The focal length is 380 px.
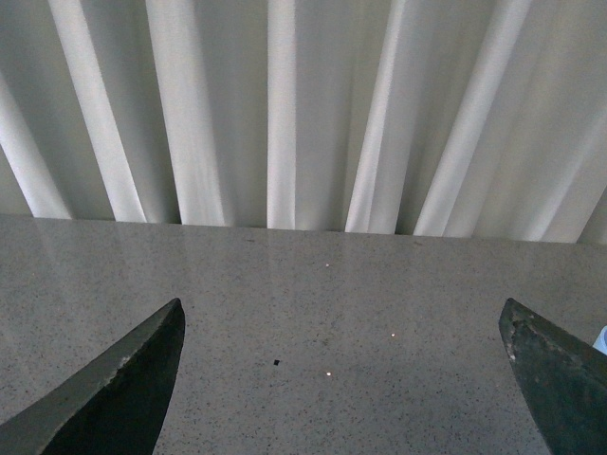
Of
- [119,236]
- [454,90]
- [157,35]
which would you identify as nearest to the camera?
[157,35]

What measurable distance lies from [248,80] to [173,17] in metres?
0.128

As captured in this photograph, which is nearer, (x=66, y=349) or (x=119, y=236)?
(x=66, y=349)

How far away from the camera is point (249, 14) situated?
1.647ft

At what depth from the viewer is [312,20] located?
47.2 cm

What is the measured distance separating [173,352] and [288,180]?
519 mm

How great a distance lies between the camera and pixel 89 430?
0.204 feet

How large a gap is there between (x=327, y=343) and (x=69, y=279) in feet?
1.251

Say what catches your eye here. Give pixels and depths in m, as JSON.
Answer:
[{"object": "blue cup", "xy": [601, 340], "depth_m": 0.345}]

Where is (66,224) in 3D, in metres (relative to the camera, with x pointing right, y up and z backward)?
(-0.424, 0.016, -0.674)

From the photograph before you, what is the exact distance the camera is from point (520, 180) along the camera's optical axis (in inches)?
24.56

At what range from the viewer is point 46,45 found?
1.768 feet

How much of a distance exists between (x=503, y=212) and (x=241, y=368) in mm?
518

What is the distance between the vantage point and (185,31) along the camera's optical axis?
0.474m

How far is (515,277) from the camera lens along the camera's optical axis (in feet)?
1.851

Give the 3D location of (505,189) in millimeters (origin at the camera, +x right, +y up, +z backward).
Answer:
(339, 74, -631)

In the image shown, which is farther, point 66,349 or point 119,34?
point 119,34

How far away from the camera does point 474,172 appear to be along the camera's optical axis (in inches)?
22.94
